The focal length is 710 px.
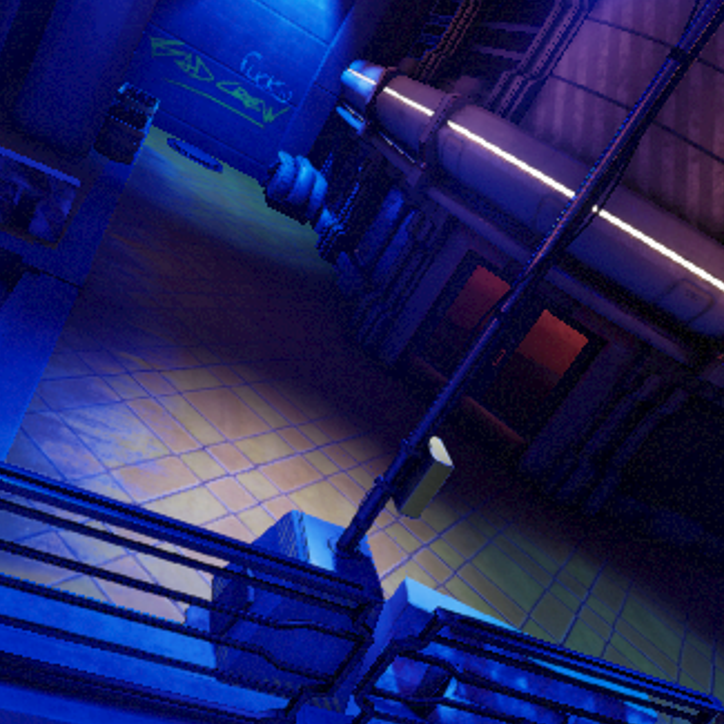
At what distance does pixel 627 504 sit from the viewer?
41.9 feet

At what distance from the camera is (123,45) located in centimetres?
1319

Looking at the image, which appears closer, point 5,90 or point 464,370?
point 464,370

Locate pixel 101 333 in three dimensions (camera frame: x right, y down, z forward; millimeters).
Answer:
(-3148, -368, 8476)

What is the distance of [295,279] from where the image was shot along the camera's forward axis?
14848 mm

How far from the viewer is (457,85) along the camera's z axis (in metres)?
14.7

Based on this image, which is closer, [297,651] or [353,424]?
[297,651]

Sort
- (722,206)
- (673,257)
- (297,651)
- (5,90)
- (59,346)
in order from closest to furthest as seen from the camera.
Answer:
(297,651), (59,346), (673,257), (722,206), (5,90)

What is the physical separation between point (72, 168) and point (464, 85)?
7927 millimetres

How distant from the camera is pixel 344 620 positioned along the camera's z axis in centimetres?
524

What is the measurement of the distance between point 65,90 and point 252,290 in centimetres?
539

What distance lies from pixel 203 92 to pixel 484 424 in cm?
1375

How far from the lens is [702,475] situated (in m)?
13.1

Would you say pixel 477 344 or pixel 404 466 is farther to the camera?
pixel 404 466

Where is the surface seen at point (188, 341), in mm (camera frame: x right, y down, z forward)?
(-2362, -294, 9561)

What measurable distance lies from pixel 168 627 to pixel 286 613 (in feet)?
3.90

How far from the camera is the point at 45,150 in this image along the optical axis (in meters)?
13.2

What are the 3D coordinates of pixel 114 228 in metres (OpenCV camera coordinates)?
(-4.15, -2.26, 11.69)

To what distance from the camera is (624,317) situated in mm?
10463

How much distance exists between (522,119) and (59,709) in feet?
35.6

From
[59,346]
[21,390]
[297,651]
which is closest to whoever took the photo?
[297,651]

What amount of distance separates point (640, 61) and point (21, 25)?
40.6 ft

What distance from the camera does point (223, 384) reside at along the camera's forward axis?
9.08 metres
